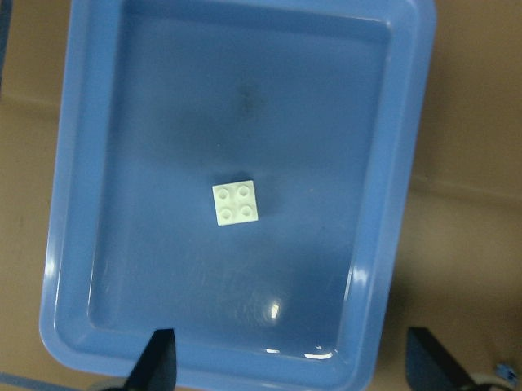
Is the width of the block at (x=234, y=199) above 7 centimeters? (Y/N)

N

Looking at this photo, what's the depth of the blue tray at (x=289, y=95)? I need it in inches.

12.7 inches

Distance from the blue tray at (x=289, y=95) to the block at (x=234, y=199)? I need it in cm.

10.0 centimeters

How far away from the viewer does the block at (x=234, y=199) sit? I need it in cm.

30.7 centimeters

